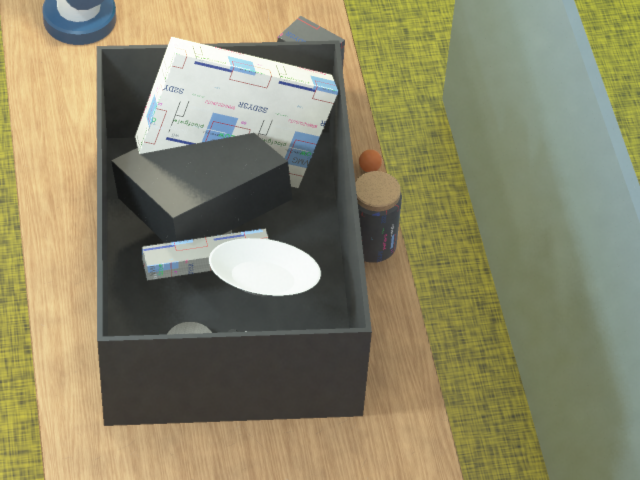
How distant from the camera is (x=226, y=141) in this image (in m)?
3.198

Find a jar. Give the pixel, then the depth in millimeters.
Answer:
[378,214], 3158 millimeters

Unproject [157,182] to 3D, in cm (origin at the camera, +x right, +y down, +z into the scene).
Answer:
(-25.7, -9.1, 313.2)

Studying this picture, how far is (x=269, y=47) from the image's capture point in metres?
3.262

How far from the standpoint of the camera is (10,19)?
3.581m

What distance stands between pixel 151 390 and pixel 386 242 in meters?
0.492

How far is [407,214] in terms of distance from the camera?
4.157 m

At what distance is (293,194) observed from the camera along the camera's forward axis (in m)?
3.341

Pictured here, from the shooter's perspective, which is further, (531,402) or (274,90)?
(531,402)

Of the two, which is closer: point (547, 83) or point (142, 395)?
point (142, 395)

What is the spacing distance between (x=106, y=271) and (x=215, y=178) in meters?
0.230

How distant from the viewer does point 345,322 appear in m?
3.175

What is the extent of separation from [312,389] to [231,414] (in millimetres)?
136

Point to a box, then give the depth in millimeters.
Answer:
(236, 103), 3174 millimeters

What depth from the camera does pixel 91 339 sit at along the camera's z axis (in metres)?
3.137

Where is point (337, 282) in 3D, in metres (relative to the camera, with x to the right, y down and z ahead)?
(0.029, 0.069, 3.226)

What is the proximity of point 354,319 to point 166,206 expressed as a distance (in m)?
0.342

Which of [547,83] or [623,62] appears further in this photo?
[623,62]

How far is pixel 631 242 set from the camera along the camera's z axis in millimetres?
3070
